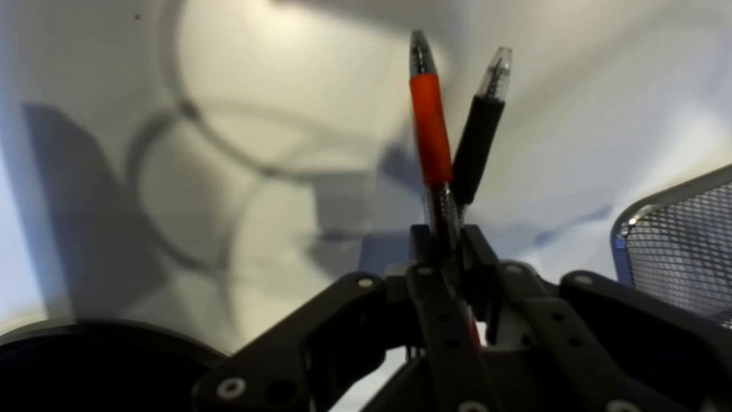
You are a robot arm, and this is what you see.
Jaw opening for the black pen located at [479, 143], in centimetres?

1.1 centimetres

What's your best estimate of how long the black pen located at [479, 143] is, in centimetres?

6.4 centimetres

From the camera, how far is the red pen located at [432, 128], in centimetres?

14.1 centimetres

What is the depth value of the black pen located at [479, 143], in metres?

0.148 metres

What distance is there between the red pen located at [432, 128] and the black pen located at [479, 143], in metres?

0.019 metres

